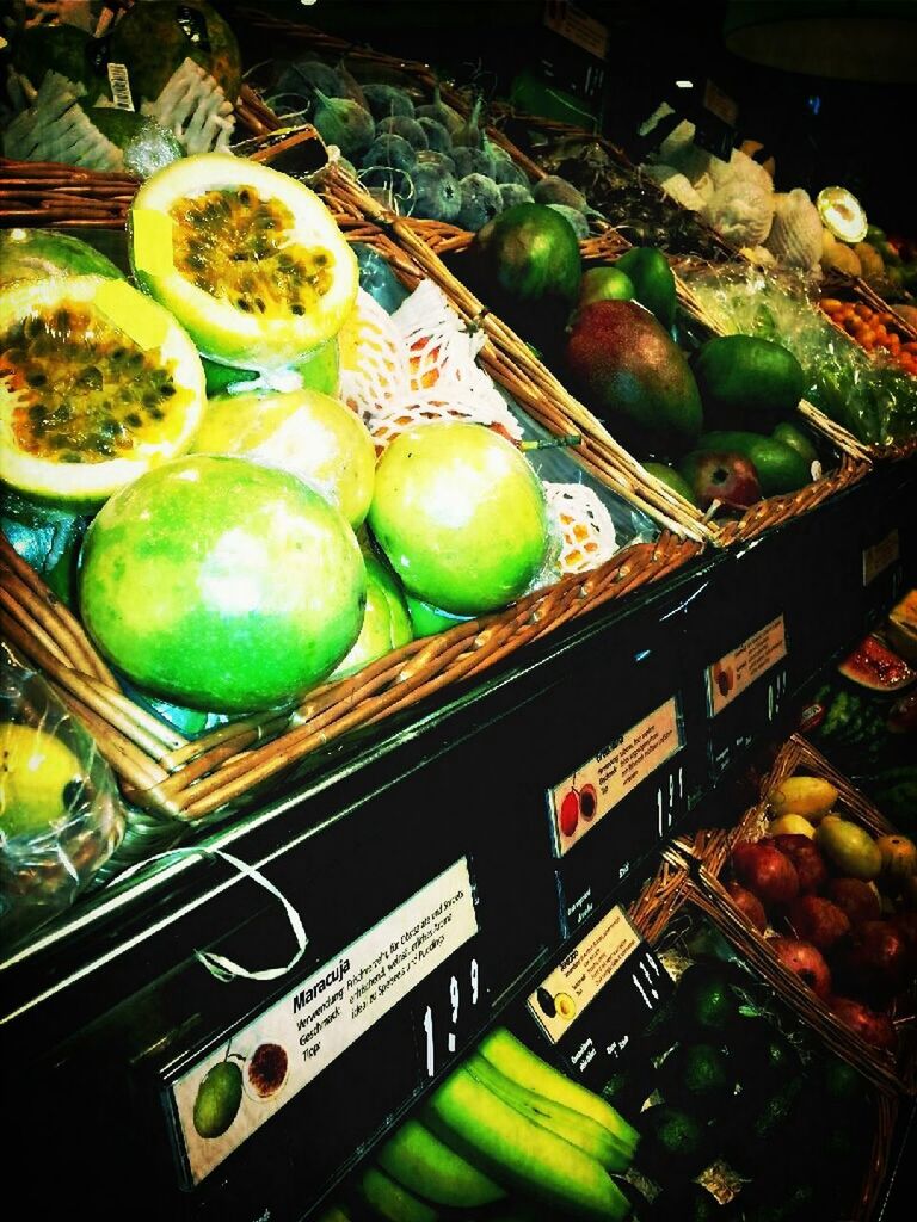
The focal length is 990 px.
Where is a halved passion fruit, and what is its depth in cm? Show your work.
Location: (241, 260)
Edge pixels: (143, 185), (337, 332)
Span in the image = √((337 - 143)² + (332 - 185)²) = 243 px
True span ≈ 7.2 cm
Distance from the camera = focal length × true span / span in the image = 990 × 7.2 / 243 = 29.3 cm
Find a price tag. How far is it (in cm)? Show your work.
Location: (320, 1022)
Edge pixels: (179, 1139), (469, 893)
Span in the image = √((469 - 179)² + (1139 - 893)²) = 380 px
True span ≈ 10.3 cm
Distance from the camera = focal length × true span / span in the image = 990 × 10.3 / 380 = 26.8 cm
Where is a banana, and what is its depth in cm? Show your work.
Location: (553, 1116)
Edge pixels: (466, 1061), (629, 1164)
Span in the image = √((629 - 466)² + (1164 - 1061)²) = 193 px
True span ≈ 7.8 cm
Distance from the camera = focal length × true span / span in the image = 990 × 7.8 / 193 = 40.0 cm
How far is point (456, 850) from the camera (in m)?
0.31
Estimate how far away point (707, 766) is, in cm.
45.0
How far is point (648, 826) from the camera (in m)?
0.41
